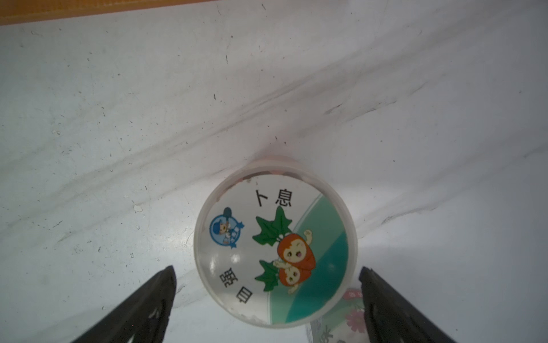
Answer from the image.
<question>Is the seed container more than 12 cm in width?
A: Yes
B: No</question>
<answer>B</answer>
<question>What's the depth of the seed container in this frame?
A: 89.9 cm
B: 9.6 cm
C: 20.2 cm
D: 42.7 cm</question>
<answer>B</answer>
